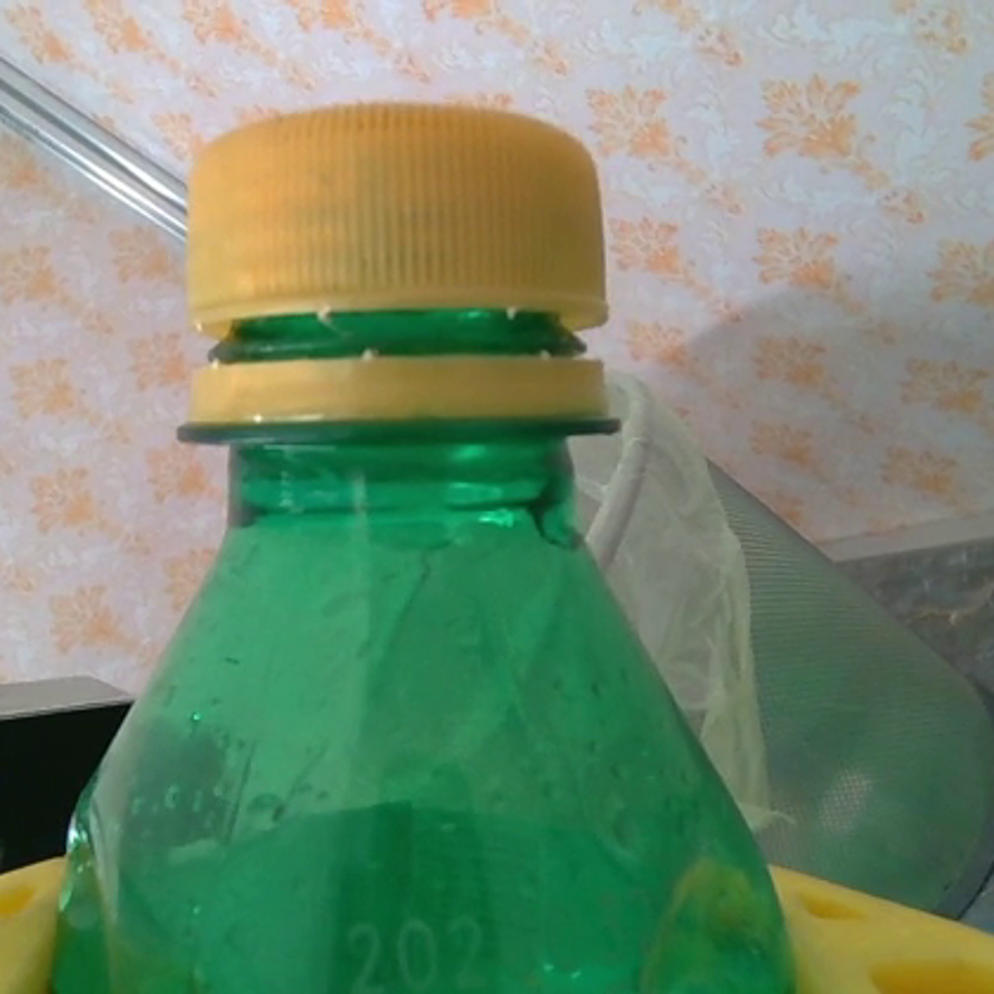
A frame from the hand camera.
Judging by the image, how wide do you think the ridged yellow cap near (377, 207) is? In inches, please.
It's about 0.6 in across.
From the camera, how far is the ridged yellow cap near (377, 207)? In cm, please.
Approximately 6.8 cm.
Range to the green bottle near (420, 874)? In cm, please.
I'd say 6.1 cm.
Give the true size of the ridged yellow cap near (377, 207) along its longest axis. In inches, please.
I'd say 1.3 in.
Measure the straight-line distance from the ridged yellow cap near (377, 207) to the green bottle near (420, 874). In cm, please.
4.7 cm
